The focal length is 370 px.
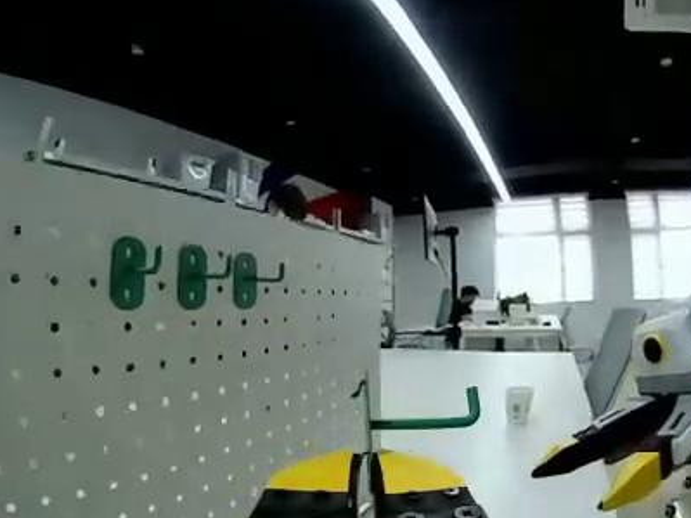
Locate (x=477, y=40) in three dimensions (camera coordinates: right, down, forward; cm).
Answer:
(97.3, -167.3, 229.5)

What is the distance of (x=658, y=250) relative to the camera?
4242 mm

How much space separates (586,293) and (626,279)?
2.474ft

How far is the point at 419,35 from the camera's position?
194.2 cm

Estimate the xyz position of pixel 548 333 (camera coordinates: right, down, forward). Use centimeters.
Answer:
(188.3, 67.4, 298.5)

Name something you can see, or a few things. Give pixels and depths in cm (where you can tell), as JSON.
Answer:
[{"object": "green hook", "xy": [414, 423]}, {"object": "pegboard", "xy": [96, 411], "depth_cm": 16.8}]

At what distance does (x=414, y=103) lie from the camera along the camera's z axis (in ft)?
10.433

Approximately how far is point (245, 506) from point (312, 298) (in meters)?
0.212

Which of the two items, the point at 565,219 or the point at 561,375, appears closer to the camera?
the point at 561,375

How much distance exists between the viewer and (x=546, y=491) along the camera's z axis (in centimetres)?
41.4

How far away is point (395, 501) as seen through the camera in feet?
0.232

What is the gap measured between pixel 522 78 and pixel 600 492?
10.621 feet

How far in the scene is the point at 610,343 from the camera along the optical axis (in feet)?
2.853

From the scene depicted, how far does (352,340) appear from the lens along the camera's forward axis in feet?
1.405

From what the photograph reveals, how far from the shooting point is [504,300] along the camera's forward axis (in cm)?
382.8

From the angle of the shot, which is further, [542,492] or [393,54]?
[393,54]

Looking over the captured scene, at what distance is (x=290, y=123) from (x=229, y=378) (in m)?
3.421
